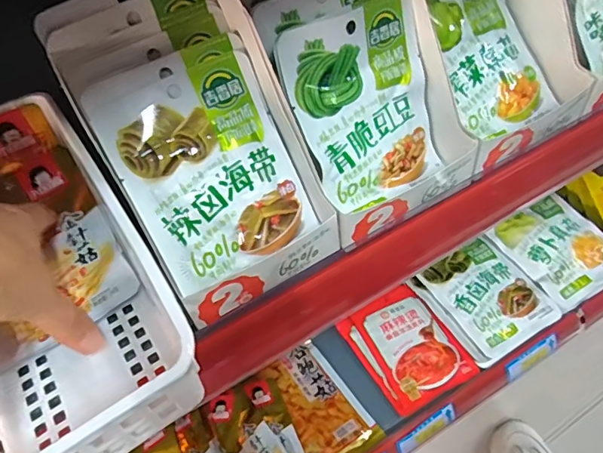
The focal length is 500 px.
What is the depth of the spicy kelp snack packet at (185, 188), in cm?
33.5
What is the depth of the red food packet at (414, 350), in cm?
68.6
